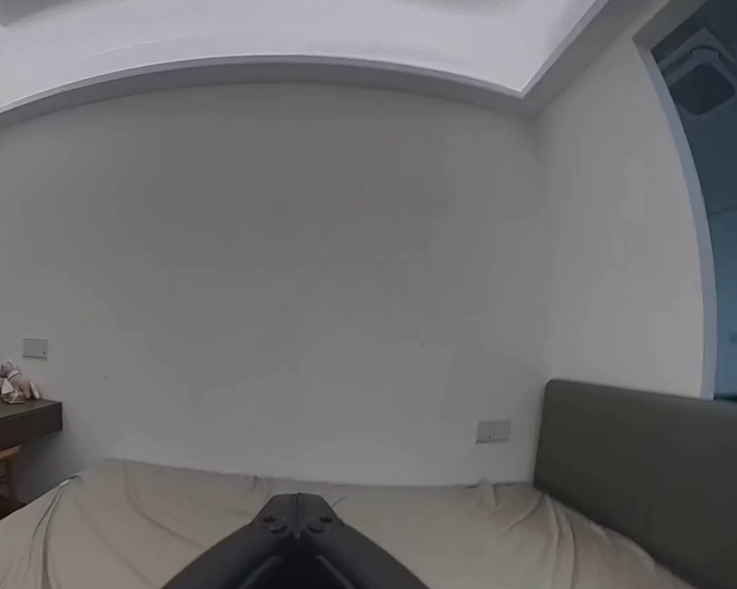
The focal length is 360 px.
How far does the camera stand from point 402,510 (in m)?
1.158

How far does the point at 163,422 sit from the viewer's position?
1273 mm

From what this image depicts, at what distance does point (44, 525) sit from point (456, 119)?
90.52 inches

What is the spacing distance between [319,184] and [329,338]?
662mm

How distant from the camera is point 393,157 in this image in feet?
5.224

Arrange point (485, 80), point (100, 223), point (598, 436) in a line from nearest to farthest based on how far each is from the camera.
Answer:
point (598, 436) < point (100, 223) < point (485, 80)

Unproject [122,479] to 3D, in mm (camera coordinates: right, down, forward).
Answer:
(-919, 698, 1024)

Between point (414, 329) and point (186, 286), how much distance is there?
96.5cm

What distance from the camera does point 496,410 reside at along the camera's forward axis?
1507 mm

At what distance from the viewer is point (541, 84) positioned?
1493 millimetres

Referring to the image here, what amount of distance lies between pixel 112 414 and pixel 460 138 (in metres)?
2.055

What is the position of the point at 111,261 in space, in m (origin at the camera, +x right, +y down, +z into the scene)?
(-1.119, -0.184, 1.327)

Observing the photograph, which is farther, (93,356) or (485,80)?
(485,80)

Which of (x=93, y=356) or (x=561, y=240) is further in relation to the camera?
(x=561, y=240)

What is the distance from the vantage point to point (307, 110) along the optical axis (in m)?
1.569

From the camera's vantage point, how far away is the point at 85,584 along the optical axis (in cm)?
43.9

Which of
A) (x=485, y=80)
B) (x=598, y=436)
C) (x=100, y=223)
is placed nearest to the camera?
(x=598, y=436)

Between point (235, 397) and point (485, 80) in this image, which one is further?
point (485, 80)

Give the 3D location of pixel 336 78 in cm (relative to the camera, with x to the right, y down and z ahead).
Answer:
(-10.6, -104.5, 156.5)

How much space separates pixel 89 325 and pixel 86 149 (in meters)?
0.932

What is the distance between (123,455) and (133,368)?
40.7 cm

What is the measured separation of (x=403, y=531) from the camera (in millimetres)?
997

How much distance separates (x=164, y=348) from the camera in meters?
1.318
